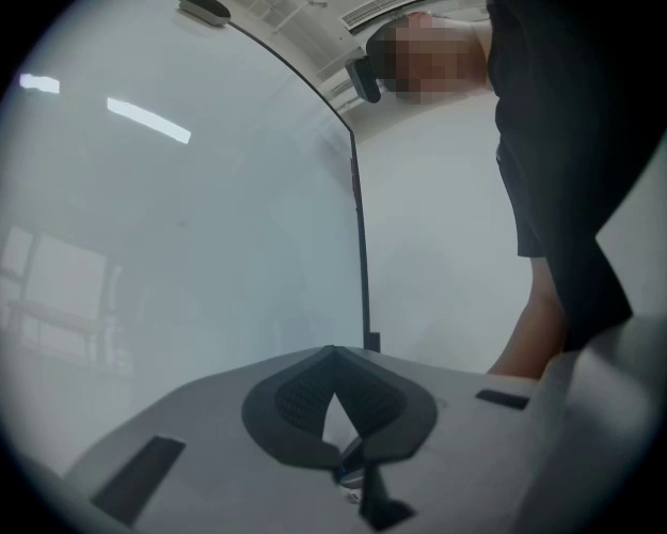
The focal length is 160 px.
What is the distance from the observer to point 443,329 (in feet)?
1.976

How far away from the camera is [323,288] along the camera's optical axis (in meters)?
0.214

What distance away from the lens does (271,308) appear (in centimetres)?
15.2

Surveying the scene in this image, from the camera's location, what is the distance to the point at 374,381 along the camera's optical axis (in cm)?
6.8

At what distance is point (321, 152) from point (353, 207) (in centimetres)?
12.6

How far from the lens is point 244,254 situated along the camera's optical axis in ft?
0.457

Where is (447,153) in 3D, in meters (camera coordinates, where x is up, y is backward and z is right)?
(0.724, -0.768, 0.723)

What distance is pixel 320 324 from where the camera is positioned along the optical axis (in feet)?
0.646

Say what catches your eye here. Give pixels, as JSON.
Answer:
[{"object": "whiteboard", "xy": [185, 208]}]

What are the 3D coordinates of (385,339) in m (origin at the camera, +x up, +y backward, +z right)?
(-0.356, -0.734, 0.257)

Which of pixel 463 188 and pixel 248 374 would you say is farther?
pixel 463 188

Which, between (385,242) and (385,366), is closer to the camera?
(385,366)

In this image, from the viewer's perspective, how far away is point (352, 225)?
295mm

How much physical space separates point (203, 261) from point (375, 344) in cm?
26.6

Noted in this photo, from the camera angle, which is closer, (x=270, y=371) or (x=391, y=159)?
(x=270, y=371)

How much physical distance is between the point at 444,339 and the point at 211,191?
850mm

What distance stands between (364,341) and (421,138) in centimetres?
136.9

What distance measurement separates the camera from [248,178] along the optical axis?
0.150m
